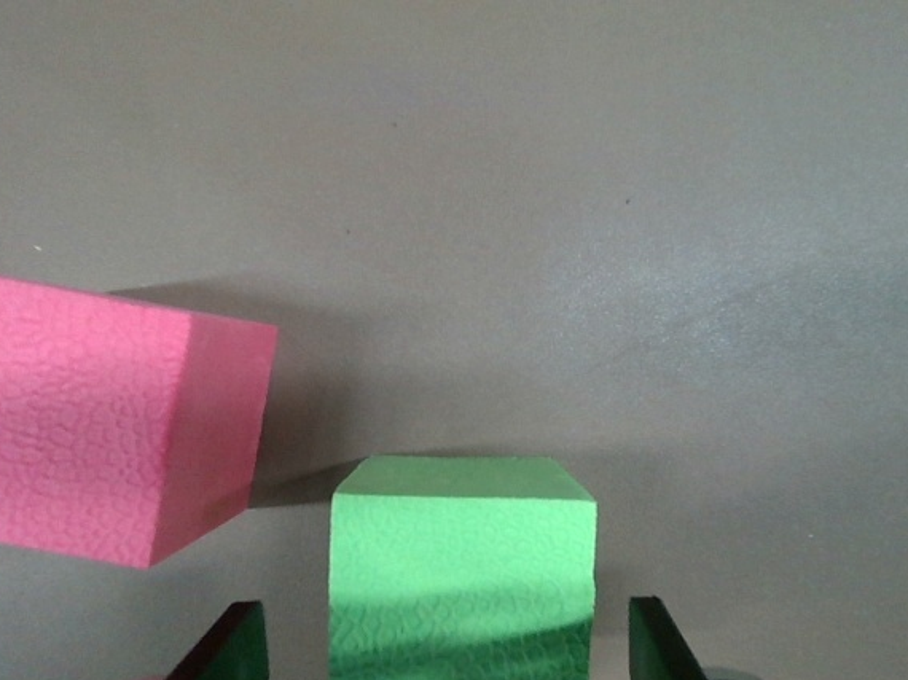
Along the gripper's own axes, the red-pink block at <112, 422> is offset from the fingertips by 7.5 cm to the left, 5.4 cm up and 1.8 cm back.
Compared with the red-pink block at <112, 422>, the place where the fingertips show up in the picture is lower.
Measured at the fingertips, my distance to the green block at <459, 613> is 2.5 cm.
